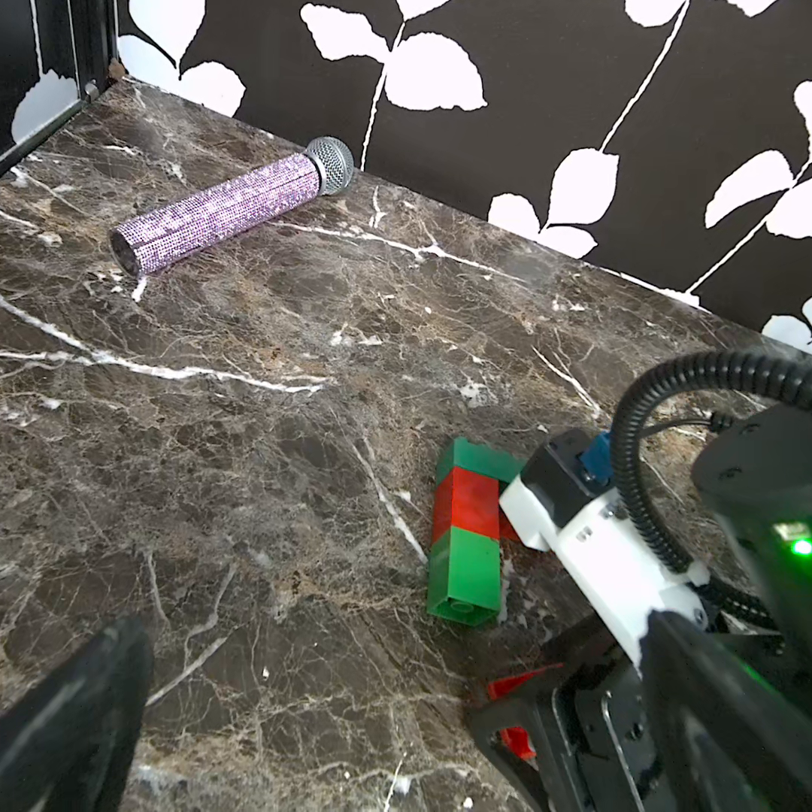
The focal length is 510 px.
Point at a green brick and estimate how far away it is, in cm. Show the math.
Pixel: (463, 594)
Edges: (429, 574), (500, 578)
Size in pixels = √((500 - 429)² + (578 - 574)²) = 71 px
True size ≈ 4.0 cm
Distance from the camera = focal length × true size / size in pixels = 510 × 4.0 / 71 = 28.7 cm
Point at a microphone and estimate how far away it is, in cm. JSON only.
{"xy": [183, 227], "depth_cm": 37.0}
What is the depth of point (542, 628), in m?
0.31
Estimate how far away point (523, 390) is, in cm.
43.3
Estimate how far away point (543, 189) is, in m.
0.58
